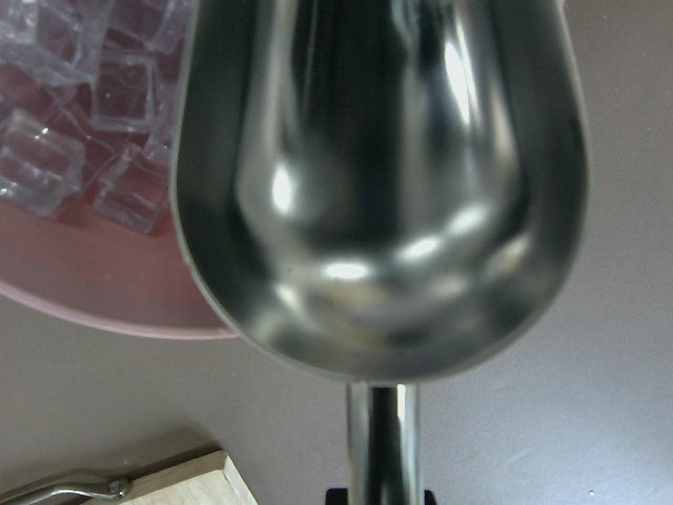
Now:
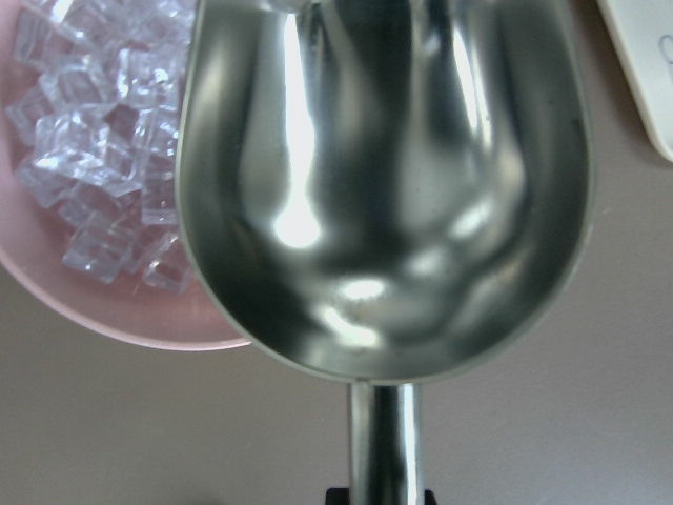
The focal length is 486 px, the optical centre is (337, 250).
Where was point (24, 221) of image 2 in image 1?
out of view
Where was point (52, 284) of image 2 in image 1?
out of view
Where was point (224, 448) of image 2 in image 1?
[192, 376]
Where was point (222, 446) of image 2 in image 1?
[189, 373]
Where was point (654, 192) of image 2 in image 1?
out of view
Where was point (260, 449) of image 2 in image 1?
[231, 380]
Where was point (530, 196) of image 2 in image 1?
moved
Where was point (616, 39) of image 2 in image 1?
out of view
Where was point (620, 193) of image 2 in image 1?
out of view
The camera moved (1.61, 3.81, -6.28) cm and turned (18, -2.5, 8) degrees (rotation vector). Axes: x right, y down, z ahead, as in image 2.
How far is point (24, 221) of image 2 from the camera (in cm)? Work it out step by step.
Same point in image 1: out of view, so can't triangulate
Depth by eye ≈ 21.2 cm
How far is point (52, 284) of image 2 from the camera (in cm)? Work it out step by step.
Same point in image 1: out of view, so can't triangulate
Depth by eye ≈ 20.2 cm
